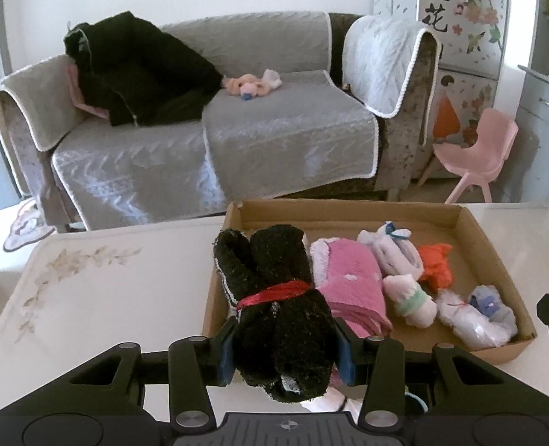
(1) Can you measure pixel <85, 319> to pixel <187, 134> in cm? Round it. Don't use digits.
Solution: Seventy-nine centimetres.
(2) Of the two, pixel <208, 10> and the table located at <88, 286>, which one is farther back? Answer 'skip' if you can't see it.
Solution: Pixel <208, 10>.
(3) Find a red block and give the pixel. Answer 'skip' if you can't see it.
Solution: skip
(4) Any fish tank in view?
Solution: No.
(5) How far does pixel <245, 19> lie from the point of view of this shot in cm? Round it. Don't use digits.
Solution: One hundred twenty-four centimetres.
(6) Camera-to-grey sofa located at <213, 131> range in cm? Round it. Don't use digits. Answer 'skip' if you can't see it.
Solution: One hundred centimetres.
